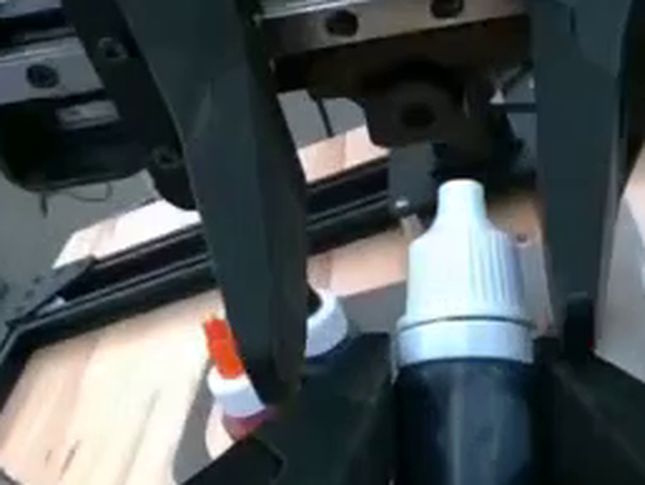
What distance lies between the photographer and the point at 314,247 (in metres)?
0.560

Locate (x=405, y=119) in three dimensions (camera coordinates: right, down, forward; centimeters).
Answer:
(1.8, -2.6, 17.2)

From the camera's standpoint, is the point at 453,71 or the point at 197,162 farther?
the point at 453,71

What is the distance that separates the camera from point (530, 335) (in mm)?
101

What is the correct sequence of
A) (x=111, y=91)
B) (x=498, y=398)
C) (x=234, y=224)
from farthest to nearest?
(x=111, y=91) → (x=234, y=224) → (x=498, y=398)

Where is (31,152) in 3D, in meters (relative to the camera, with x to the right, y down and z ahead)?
(-0.059, -0.019, 0.172)

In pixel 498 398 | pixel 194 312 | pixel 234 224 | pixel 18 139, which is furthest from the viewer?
pixel 194 312

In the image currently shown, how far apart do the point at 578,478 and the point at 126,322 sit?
54.7 centimetres

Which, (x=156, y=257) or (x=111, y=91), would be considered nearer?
(x=111, y=91)

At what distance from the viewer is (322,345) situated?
326mm

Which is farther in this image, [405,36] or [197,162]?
[405,36]

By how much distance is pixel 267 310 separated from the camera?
0.363 ft

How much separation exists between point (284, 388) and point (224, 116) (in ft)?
0.132

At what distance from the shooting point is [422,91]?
16.5 centimetres

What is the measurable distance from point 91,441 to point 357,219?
21.6 centimetres

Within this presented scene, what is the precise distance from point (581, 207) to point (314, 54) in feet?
0.245

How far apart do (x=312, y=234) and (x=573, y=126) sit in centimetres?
45.4

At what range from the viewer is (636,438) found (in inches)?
2.83

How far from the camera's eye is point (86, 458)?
19.24 inches

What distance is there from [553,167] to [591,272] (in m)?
0.016

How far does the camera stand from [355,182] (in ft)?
1.974

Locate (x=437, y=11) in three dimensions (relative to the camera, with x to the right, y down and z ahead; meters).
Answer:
(0.022, -0.043, 0.149)

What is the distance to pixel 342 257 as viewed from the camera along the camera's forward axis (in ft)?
1.782
